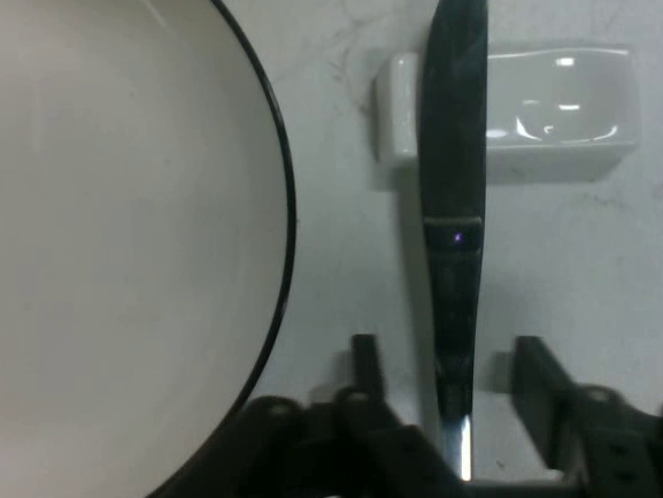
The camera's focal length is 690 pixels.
how far away is pixel 78,135 from the camera in this shot
I need it in centimetres.
20.0 centimeters
i need the depth for pixel 531,75
I need it in centimetres.
19.1 centimeters
From the viewpoint of this shot, is pixel 276,267 under 40 centimeters away? Yes or no?
Yes
distance pixel 78,135 and pixel 185,231
I need it in centimetres.
4.1 centimeters
Kindly provide the distance between pixel 276,267 and pixel 438,135. I need it in centimetres.
5.7 centimeters
What is the distance between pixel 531,75 and pixel 482,221, measured point to point? I need it in centimetres.
4.2 centimeters
Could you estimate how far pixel 76,90 is from the camera? I need it in centimetres.
20.0 centimeters
